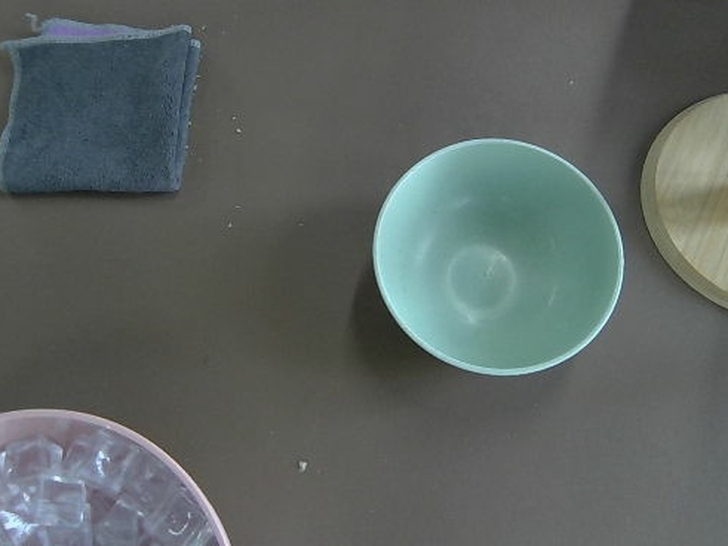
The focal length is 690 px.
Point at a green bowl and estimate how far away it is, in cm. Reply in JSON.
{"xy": [501, 260], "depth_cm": 41.9}
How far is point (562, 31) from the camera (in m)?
0.48
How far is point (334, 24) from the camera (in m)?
0.49
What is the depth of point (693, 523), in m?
0.38
